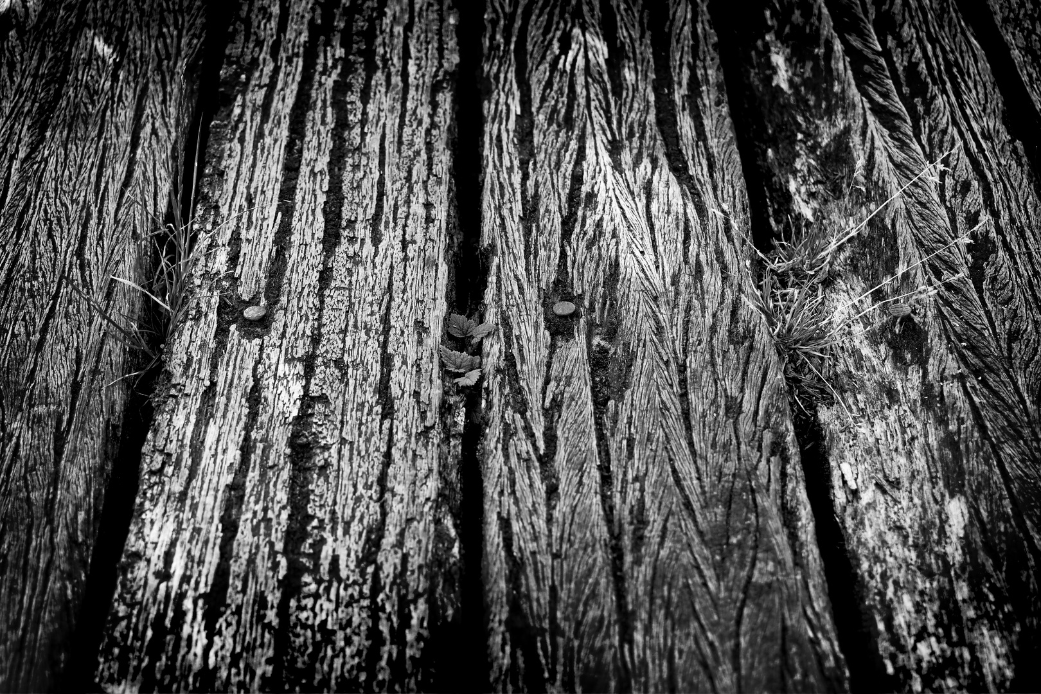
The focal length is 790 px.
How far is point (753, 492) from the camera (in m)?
0.431
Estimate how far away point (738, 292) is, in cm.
48.8
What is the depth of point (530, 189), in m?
0.518
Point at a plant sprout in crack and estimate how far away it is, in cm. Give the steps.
Location: (464, 358)
Edges: (461, 385), (465, 317)
Apparent size = √((465 - 461)² + (385 - 317)²) = 68 px
Physical size ≈ 4.1 cm
Depth = focal length · physical size / apparent size = 790 · 4.1 / 68 = 47.6 cm
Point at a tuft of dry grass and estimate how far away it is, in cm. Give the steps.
Location: (808, 302)
Edges: (785, 379), (950, 150)
Apparent size = √((950 - 785)² + (379 - 150)²) = 282 px
Physical size ≈ 17.6 cm
Depth = focal length · physical size / apparent size = 790 · 17.6 / 282 = 49.3 cm
